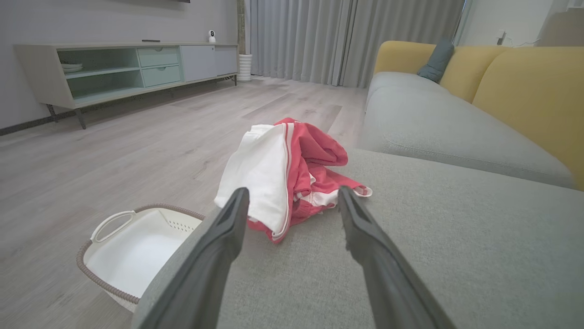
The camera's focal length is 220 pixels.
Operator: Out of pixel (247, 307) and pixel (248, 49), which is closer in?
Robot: pixel (247, 307)
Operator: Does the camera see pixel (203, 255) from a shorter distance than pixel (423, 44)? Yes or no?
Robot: yes
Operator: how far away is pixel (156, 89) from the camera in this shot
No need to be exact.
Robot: ~1.9 m
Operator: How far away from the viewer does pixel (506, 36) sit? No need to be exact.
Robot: ~1.7 m
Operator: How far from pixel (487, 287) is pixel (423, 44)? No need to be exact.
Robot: ~2.9 m
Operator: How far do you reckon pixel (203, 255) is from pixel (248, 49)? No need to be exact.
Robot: ~4.2 m
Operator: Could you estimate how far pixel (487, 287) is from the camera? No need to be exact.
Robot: ~0.2 m
